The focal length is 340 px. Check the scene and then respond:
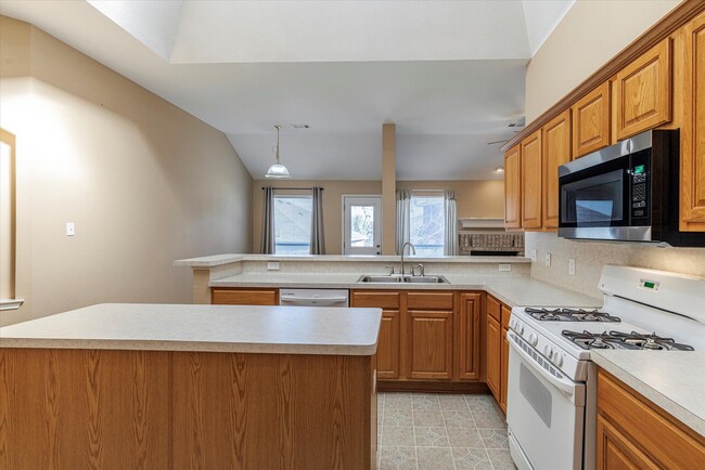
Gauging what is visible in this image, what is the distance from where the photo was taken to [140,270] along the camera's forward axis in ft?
12.0

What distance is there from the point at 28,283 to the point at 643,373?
11.6 feet

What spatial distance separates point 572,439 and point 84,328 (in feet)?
6.25

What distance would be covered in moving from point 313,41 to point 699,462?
11.0ft

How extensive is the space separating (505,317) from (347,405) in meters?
1.50

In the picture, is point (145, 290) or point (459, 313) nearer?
point (459, 313)

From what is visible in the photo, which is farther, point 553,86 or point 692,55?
point 553,86

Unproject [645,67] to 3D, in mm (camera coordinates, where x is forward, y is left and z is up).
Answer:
(1399, -1200, 685)

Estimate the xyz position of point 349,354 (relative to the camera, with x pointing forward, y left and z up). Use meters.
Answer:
(1.13, 0.01, -0.40)

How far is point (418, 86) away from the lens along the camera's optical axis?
358 centimetres

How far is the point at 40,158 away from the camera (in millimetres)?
2564

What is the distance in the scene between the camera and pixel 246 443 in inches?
46.3

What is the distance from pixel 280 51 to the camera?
120 inches

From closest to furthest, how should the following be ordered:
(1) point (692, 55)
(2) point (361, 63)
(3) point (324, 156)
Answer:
(1) point (692, 55)
(2) point (361, 63)
(3) point (324, 156)

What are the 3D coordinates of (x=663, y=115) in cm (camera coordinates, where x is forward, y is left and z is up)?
(130, -118, 45)

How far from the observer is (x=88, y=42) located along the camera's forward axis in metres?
2.74

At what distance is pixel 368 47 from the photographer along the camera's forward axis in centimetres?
300

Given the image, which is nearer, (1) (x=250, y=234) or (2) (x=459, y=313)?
(2) (x=459, y=313)

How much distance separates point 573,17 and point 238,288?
3.20 m

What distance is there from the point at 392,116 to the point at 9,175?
3879 millimetres

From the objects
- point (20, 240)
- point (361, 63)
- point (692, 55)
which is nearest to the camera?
point (692, 55)

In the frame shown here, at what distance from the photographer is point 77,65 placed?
287 cm

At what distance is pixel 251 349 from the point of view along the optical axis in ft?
3.82
